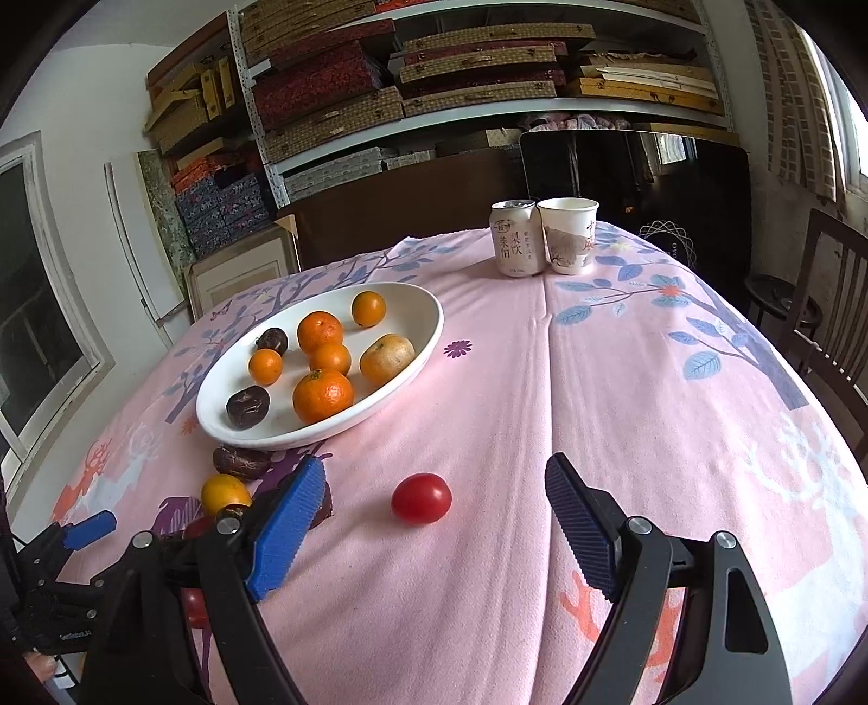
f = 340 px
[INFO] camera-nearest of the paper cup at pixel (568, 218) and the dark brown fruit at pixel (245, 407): The dark brown fruit
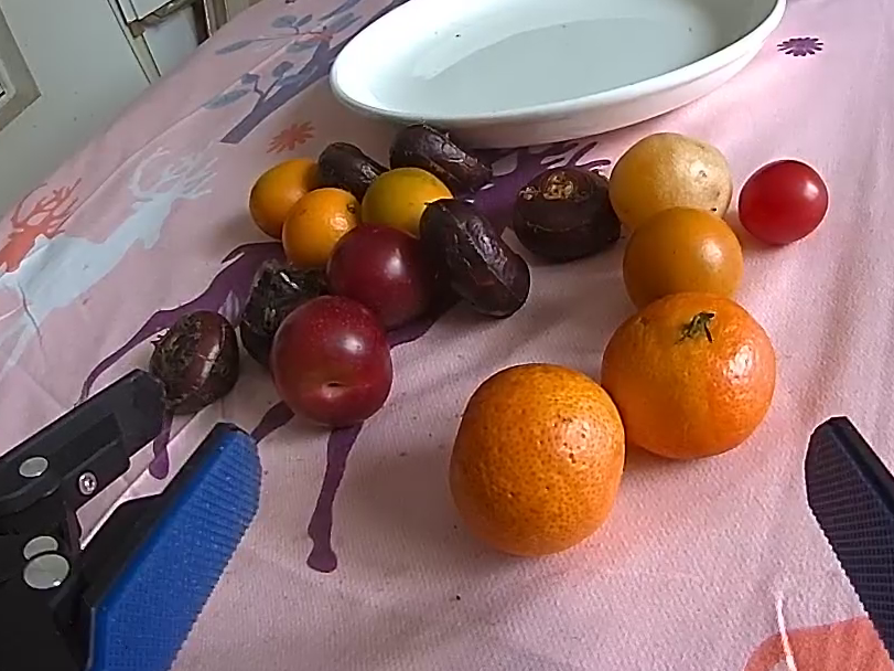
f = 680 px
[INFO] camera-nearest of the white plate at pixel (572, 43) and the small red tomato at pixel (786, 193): The small red tomato
